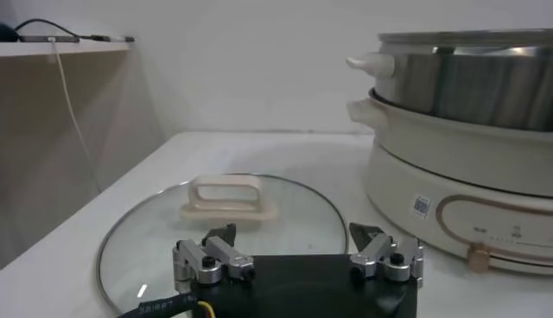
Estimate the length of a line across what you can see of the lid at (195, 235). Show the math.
True size ≈ 28.8 cm
Edge pixels: (97, 262), (328, 199)
Size in the image = sqrt((328 - 97)^2 + (262 - 199)^2) = 239 px
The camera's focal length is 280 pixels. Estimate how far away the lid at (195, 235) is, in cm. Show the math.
Depth = focal length * true size / size in the image = 280 * 28.8 / 239 = 33.7 cm
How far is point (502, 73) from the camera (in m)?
0.217
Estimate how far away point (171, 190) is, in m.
0.437
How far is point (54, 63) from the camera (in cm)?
66.9
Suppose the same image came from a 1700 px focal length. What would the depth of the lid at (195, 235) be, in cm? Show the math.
Depth = focal length * true size / size in the image = 1700 * 28.8 / 239 = 204.9 cm
